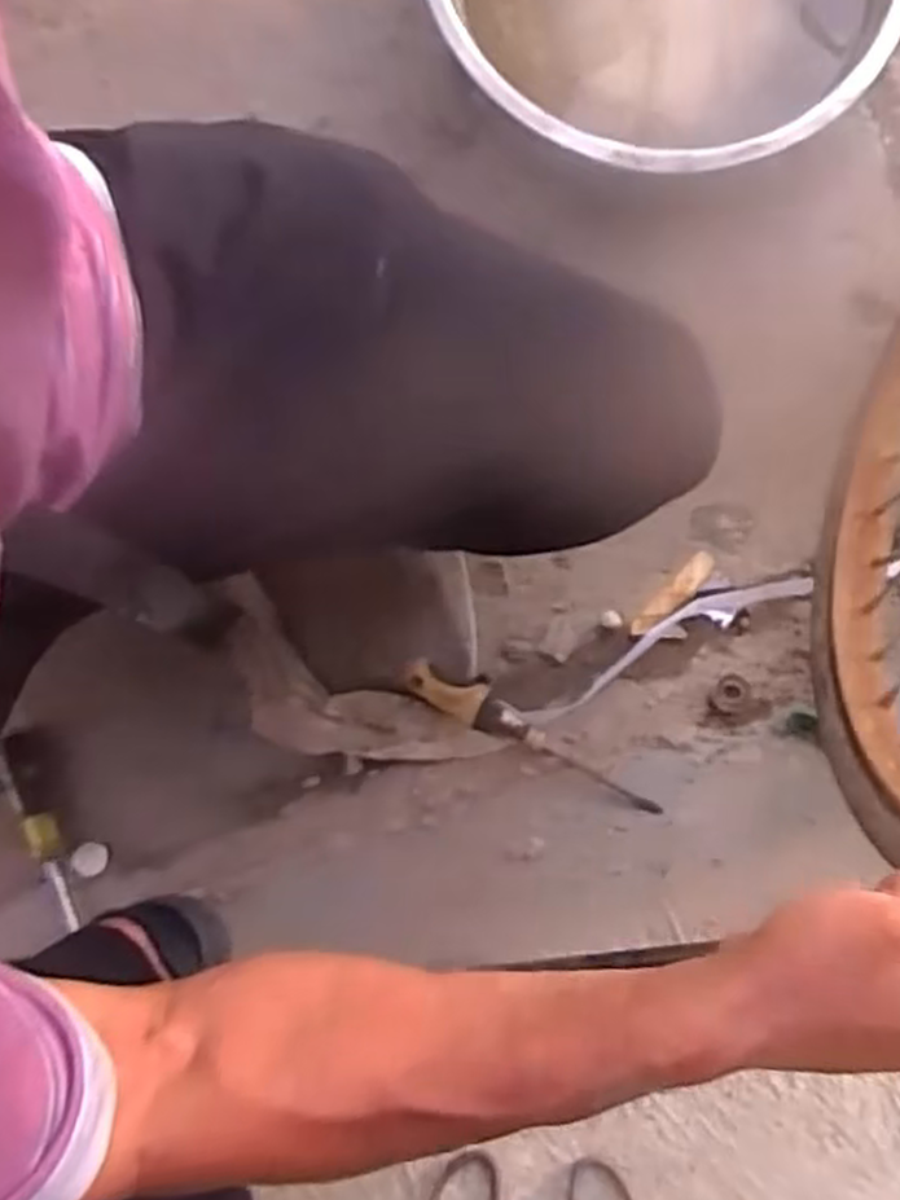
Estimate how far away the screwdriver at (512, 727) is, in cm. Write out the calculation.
Edges: (405, 681), (662, 808)
Actual span across the view: about 21.6 cm
Span in the image = sqrt((662 - 405)^2 + (808 - 681)^2) = 287 px
Focal length: about 1020 px
Depth = focal length * actual span / span in the image = 1020 * 21.6 / 287 = 76.8 cm
